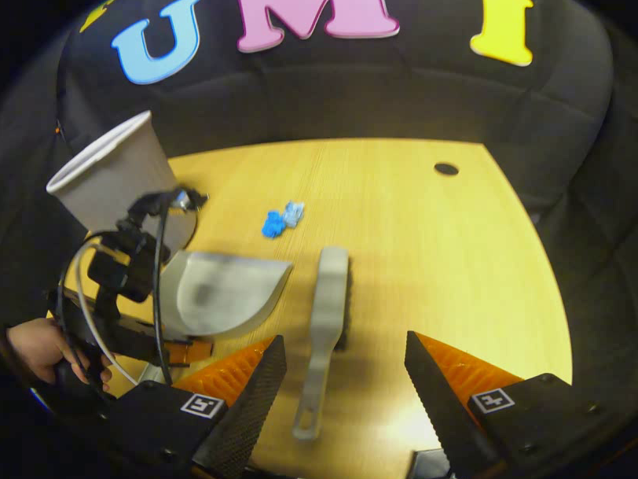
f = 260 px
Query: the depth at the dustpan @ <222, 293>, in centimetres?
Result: 31.7
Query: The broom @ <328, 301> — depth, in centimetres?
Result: 27.1
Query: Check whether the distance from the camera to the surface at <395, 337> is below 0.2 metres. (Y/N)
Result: N
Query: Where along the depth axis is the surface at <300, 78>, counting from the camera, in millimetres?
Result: 413
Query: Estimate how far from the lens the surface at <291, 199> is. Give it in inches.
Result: 16.9
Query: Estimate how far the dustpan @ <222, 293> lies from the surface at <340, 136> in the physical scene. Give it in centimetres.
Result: 46.1
